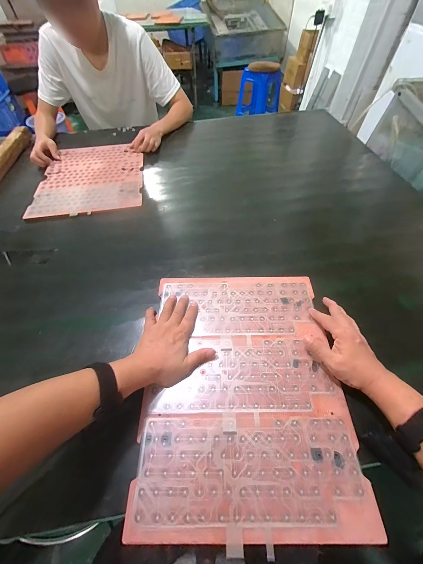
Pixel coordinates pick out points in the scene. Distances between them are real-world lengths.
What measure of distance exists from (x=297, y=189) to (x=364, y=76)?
4.941 ft

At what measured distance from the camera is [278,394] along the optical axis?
351 mm

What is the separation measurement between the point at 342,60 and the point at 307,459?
2.114 metres

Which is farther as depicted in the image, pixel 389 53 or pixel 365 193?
pixel 389 53

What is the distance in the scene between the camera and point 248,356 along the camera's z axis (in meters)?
0.385

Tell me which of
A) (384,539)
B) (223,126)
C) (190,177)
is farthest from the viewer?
(223,126)

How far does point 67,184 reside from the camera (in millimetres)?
677

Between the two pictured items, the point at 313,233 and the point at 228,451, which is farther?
the point at 313,233

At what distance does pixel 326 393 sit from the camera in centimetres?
35.1

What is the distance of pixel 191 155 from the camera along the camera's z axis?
835 mm

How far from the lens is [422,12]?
3.416 ft

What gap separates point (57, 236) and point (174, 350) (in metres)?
0.446

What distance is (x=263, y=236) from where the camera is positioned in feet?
1.827

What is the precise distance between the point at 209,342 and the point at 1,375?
358 mm

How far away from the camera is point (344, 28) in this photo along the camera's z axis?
1374 millimetres

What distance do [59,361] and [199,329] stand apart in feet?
0.825

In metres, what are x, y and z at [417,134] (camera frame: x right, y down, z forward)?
(0.670, -0.481, 0.727)

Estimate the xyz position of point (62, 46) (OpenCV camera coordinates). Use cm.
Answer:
(-50.9, -80.7, 76.5)

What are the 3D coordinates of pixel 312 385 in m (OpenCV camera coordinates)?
(0.162, 0.166, 0.357)

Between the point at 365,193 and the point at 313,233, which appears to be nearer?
the point at 313,233

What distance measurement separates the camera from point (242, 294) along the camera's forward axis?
0.453 metres

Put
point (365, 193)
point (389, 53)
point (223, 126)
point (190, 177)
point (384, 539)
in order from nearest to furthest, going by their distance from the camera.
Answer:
1. point (384, 539)
2. point (365, 193)
3. point (190, 177)
4. point (223, 126)
5. point (389, 53)

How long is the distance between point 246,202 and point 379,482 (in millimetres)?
1137
